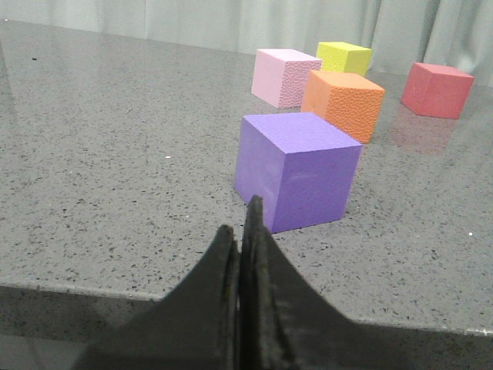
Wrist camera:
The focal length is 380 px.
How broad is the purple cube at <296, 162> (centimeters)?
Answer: 8.2
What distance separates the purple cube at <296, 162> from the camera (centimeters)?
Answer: 22.6
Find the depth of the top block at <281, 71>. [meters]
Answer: 0.458
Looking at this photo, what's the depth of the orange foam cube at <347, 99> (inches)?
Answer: 14.8
